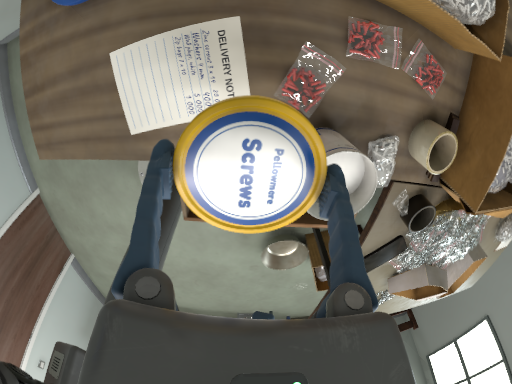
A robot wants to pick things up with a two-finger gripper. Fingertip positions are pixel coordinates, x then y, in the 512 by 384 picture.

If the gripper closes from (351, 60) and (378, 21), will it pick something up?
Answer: Yes

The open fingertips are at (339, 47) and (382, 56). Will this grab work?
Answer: Yes

